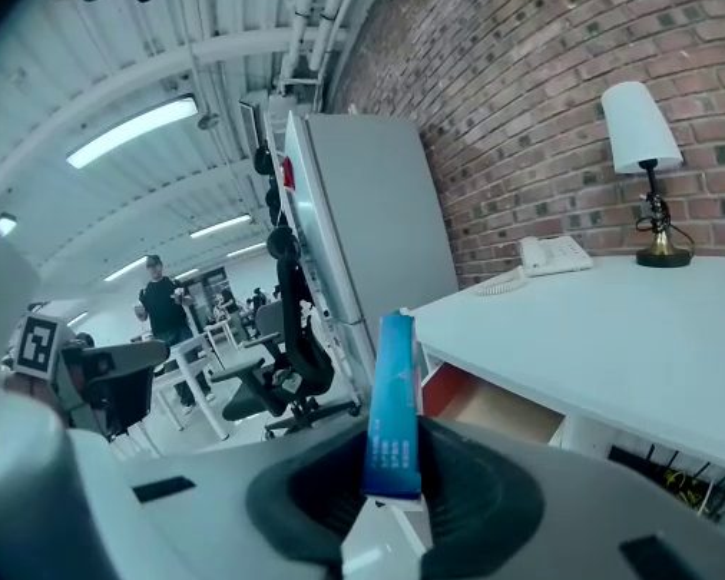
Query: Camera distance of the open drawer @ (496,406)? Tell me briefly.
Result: 13.6 inches.
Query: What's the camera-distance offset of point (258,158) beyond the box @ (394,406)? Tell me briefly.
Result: Close to 42.7 inches.
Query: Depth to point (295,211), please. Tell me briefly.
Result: Estimated at 45.4 inches.
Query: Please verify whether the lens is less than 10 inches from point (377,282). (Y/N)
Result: N
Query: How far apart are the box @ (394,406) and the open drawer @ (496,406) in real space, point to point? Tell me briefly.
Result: About 15.7 inches.
